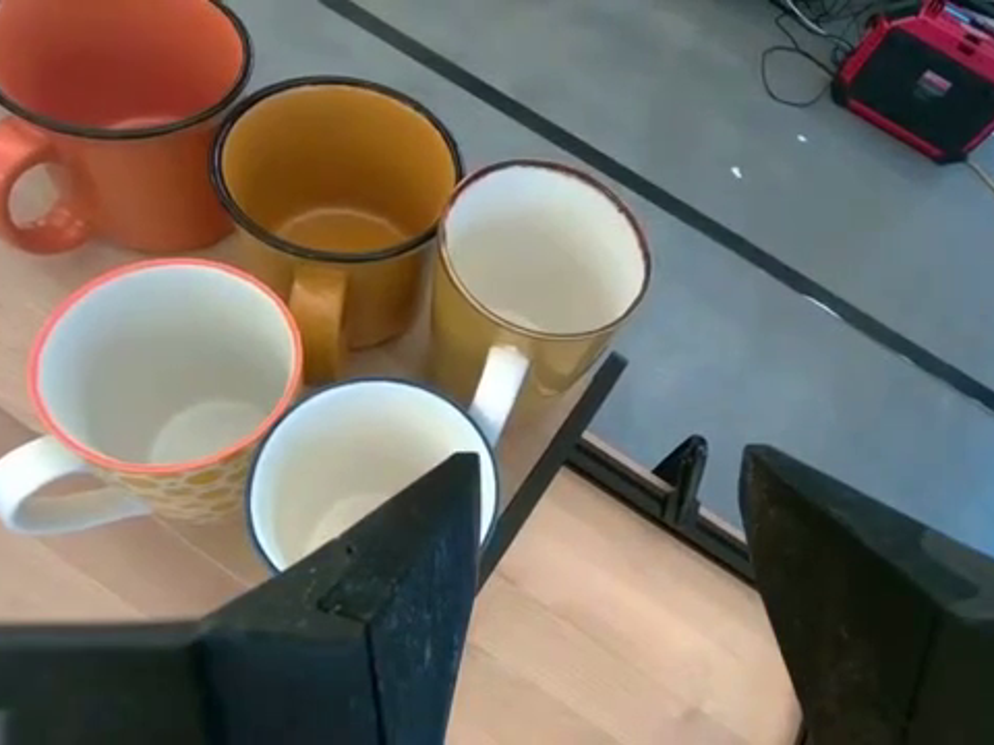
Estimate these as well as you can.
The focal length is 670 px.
(1) Assess: is the orange-rimmed mug at pixel (164, 361) too wide for a finger spread of 10 centimeters? Answer yes or no.
Solution: No
(2) In the wrist camera's frame, what's the left/right, up/down and forward/back translation from the orange-rimmed mug at pixel (164, 361) to the handle at pixel (40, 462)? (in cm)
Solution: Left 0.4 centimeters, down 3.5 centimeters, back 6.5 centimeters
